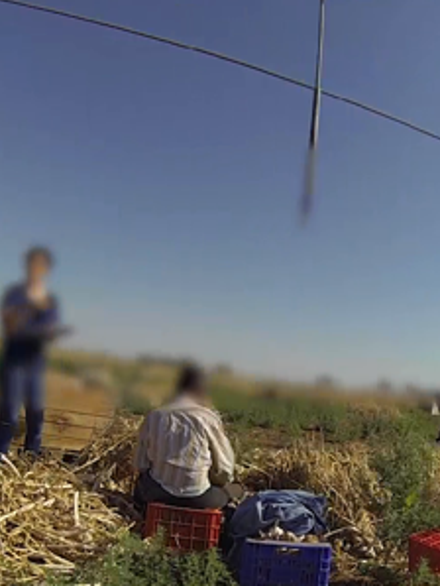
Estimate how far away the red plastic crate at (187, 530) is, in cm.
364.5
